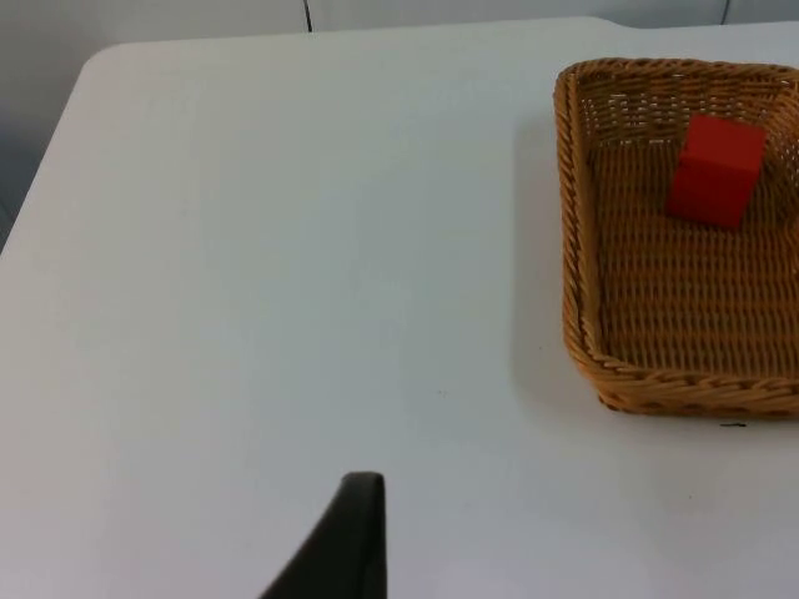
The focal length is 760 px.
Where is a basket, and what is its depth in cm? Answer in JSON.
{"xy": [681, 311], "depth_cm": 48.2}
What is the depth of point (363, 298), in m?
0.518
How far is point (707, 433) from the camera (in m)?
0.439
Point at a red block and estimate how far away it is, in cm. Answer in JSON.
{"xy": [722, 152], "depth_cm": 48.9}
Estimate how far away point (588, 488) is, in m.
0.421
